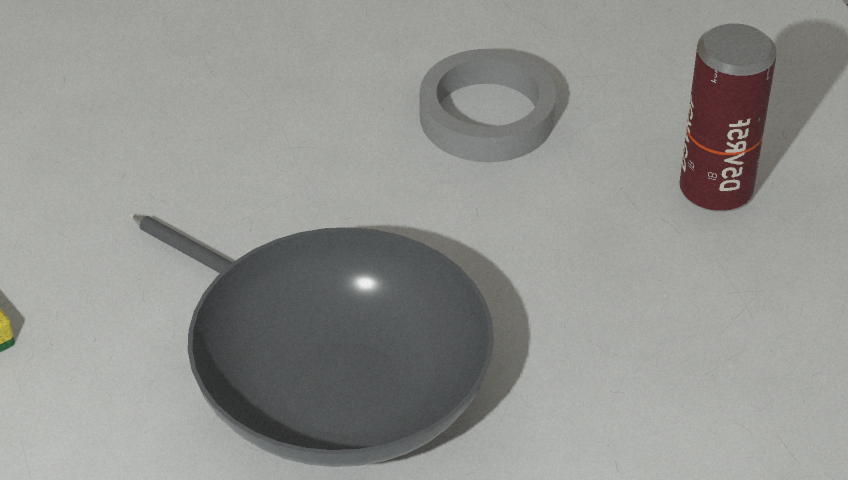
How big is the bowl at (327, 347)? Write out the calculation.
Physical size ≈ 19.0 cm
Edges: (188, 347), (492, 347)
Apparent size = 492 - 188 = 304 px
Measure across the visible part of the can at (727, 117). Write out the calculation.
Physical size ≈ 5.1 cm
Edges: (689, 112), (764, 122)
Apparent size = √((764 - 689)² + (122 - 112)²) = 76 px
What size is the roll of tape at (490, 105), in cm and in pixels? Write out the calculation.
Physical size ≈ 9.8 cm
Edges: (420, 105), (554, 105)
Apparent size = 554 - 420 = 134 px
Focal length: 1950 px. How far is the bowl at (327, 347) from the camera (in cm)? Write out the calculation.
Distance = focal length × physical size / apparent size = 1950 × 19.0 / 304 = 121.9 cm
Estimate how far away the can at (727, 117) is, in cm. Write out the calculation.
Distance = focal length × physical size / apparent size = 1950 × 5.1 / 76 = 130.9 cm
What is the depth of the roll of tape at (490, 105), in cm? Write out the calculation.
Distance = focal length × physical size / apparent size = 1950 × 9.8 / 134 = 142.6 cm
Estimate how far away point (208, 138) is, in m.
1.435
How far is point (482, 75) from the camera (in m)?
1.474
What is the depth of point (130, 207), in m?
1.383
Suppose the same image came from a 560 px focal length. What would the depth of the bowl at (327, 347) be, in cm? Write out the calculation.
Distance = focal length × physical size / apparent size = 560 × 19.0 / 304 = 35.0 cm
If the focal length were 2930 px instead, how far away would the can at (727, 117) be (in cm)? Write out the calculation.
Distance = focal length × physical size / apparent size = 2930 × 5.1 / 76 = 196.6 cm
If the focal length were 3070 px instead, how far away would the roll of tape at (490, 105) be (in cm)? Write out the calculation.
Distance = focal length × physical size / apparent size = 3070 × 9.8 / 134 = 224.5 cm
